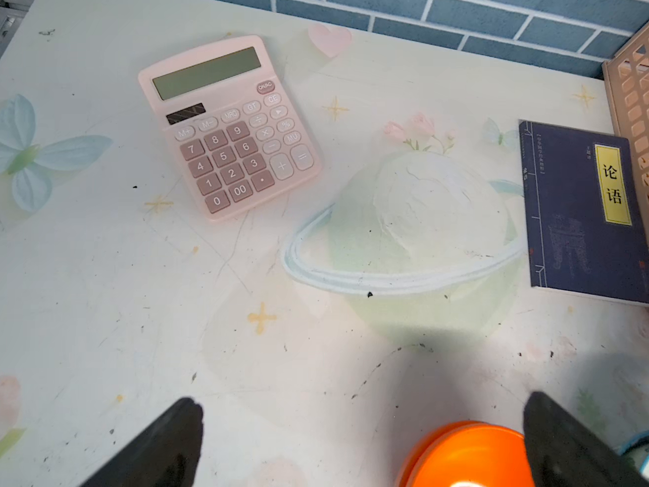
Does the hand's line of travel pass the pink calculator at a distance of 49 mm or less? No.
Depth estimate for the pink calculator, please. 306 mm from the camera.
Along the tool's pointing axis, how far past the tip is the navy book? Roughly 252 mm.
How far to the left or right of where the gripper is pointing is the navy book? Approximately 241 mm to the right.
